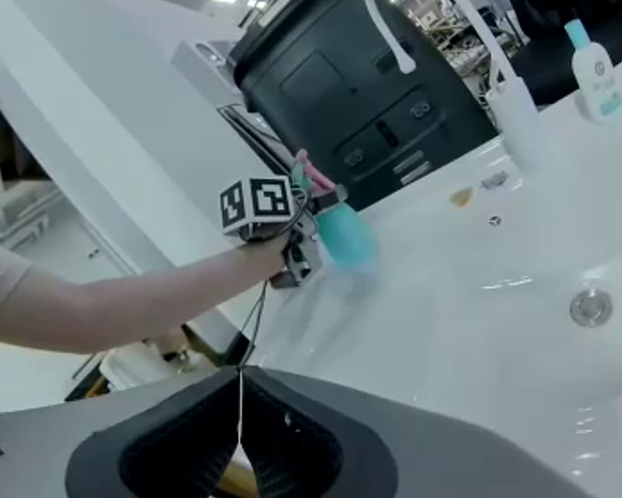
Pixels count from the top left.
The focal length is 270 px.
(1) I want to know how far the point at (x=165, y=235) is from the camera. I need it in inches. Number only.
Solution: 19.4
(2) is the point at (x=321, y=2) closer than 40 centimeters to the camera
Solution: no
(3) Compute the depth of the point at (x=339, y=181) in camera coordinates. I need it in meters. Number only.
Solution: 0.847
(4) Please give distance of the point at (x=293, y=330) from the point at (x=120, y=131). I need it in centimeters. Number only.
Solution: 43.7
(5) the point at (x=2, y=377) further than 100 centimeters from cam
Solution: yes
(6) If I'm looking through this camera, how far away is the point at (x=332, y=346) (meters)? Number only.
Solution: 0.330
